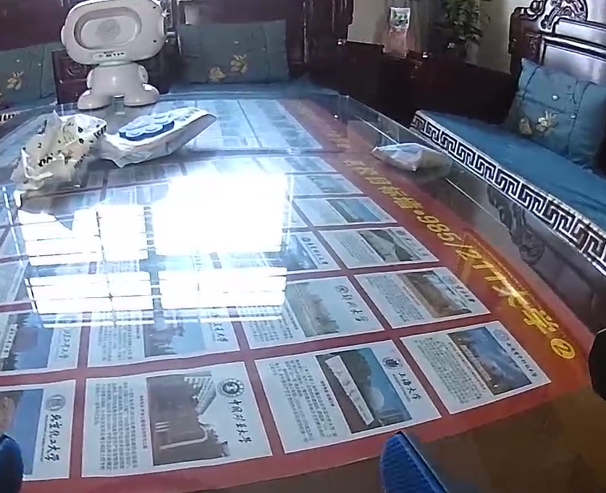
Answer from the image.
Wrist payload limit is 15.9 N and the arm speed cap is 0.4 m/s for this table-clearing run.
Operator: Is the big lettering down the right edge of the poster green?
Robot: No, it's yellow
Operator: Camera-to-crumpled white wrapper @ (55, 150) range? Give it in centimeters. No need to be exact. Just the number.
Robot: 51
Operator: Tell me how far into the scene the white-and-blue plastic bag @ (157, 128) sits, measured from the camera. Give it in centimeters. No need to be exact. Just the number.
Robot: 63
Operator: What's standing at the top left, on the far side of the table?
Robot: A white robot-shaped device
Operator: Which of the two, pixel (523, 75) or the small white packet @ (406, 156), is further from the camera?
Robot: pixel (523, 75)
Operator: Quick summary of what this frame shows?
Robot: A glossy table with a red poster of Chinese universities on it, a few plastic packages and a white robot-shaped device on top, and carved wooden seating with teal cushions around it.
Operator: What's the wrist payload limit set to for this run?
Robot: 15.9 N
